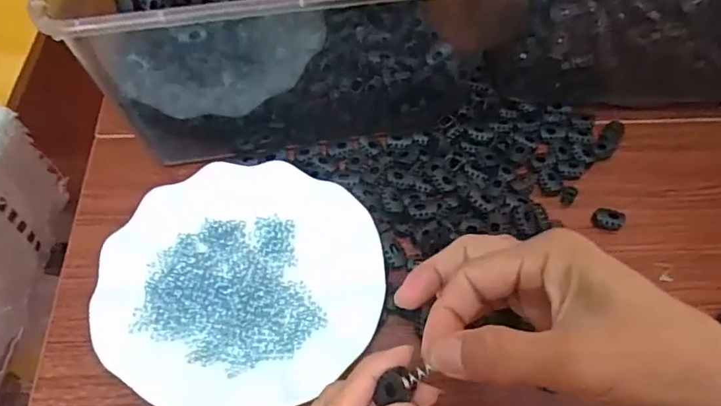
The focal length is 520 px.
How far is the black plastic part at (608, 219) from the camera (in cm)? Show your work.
Edges: (591, 214), (624, 224)
Actual size ≈ 2.6 cm
Size in the image = √((624 - 591)² + (224 - 214)²) = 34 px
Distance = focal length × actual size / size in the image = 520 × 2.6 / 34 = 39.8 cm
